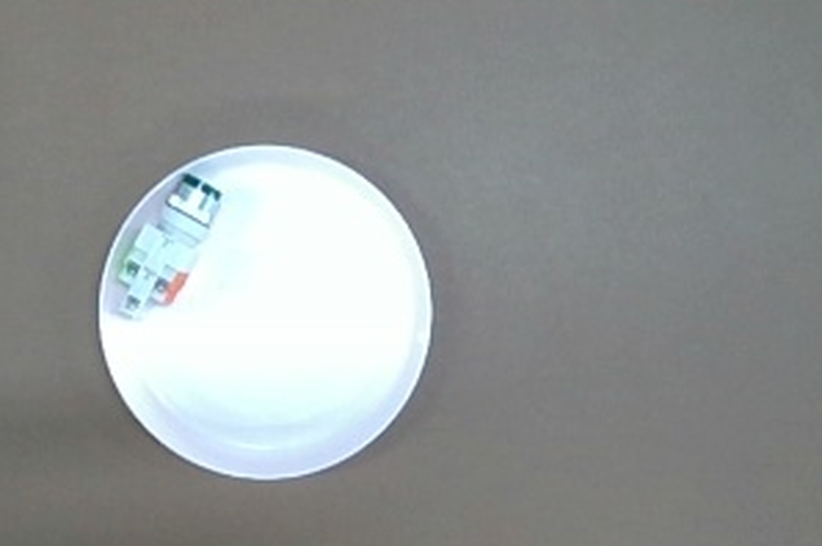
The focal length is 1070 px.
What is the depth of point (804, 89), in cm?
57.9
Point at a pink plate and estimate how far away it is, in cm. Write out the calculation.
Location: (304, 362)
Endpoints: (97, 312), (431, 312)
Apparent span = 431 - 97 = 334 px
Actual span ≈ 18.5 cm
Depth = focal length · actual span / apparent span = 1070 · 18.5 / 334 = 59.3 cm
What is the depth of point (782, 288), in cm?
59.2
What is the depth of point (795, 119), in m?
0.581
